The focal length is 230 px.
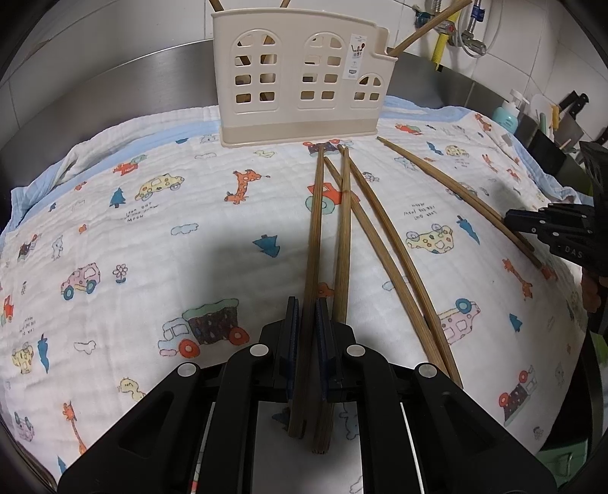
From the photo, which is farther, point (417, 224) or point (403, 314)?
point (417, 224)

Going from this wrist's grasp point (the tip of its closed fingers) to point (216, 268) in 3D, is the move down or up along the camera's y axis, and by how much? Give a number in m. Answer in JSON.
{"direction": "up", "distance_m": 0.021}

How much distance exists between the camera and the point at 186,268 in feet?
0.440

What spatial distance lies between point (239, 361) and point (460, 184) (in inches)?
11.01

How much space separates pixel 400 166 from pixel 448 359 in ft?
0.630

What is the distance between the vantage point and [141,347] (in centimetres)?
10.0

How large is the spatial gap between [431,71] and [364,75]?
31.7cm

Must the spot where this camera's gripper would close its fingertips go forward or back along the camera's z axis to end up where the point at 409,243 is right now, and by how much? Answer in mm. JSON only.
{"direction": "forward", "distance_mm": 33}

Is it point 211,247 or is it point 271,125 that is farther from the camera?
point 271,125

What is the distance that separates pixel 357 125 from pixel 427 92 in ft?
1.032

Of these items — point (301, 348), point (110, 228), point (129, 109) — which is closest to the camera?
point (301, 348)

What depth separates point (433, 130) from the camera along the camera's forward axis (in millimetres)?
314

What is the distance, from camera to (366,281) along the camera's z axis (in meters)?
0.142

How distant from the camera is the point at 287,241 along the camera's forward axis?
154mm

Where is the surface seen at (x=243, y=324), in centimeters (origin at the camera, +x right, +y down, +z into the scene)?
(-3.4, 4.3, 11.9)

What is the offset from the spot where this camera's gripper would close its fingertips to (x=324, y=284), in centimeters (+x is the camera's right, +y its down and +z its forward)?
(1.1, -1.2, 0.8)

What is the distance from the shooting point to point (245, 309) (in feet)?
0.407

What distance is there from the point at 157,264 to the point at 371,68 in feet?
0.868

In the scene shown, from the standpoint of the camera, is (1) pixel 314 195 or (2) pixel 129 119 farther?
(2) pixel 129 119

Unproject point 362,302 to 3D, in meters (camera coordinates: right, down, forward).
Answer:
(0.033, 0.033, 0.134)

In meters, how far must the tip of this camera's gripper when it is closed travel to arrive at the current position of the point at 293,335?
0.040

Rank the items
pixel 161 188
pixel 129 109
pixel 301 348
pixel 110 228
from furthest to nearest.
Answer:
pixel 129 109
pixel 161 188
pixel 110 228
pixel 301 348

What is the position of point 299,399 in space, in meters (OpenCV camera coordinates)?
(-0.003, 0.076, 0.098)

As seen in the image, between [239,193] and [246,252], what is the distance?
0.188ft

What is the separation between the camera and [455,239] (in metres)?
0.170

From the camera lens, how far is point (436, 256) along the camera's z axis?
0.158 m

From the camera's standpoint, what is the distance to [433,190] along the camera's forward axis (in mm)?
207
